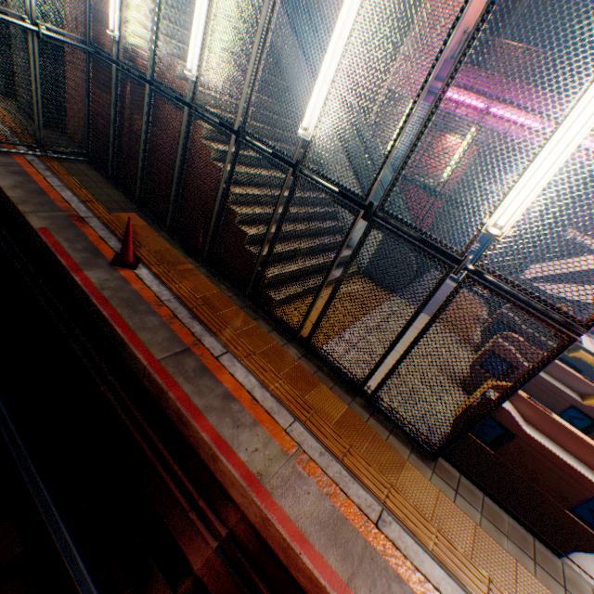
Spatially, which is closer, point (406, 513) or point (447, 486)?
point (406, 513)

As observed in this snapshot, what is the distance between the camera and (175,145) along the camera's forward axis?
5.68 m

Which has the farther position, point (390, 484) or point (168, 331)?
point (168, 331)

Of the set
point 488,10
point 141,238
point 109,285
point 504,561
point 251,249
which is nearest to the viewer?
point 488,10

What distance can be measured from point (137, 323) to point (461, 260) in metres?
4.30

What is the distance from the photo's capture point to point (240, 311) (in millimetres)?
5258

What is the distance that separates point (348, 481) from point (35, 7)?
10.1m

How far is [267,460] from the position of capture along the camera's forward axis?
334 cm

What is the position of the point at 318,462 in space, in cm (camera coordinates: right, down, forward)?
(26, 197, 354)

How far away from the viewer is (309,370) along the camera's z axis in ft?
15.5

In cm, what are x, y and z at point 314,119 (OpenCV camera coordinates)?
(22, -231, 387)

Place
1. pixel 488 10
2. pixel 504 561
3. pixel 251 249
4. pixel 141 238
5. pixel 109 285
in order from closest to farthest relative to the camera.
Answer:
pixel 488 10
pixel 504 561
pixel 109 285
pixel 251 249
pixel 141 238

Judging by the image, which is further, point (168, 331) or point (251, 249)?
point (251, 249)

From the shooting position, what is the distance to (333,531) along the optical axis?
9.91 feet

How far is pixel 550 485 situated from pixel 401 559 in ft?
6.90

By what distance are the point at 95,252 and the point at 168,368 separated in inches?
109

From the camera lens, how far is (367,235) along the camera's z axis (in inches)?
153

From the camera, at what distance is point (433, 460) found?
13.8ft

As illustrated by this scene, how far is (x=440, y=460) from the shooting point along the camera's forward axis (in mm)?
4254

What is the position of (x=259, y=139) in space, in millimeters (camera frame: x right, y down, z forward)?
(-575, -2406, 4543)

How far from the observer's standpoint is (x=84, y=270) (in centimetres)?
465

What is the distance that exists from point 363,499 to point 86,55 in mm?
10242

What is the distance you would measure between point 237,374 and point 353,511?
2116 mm
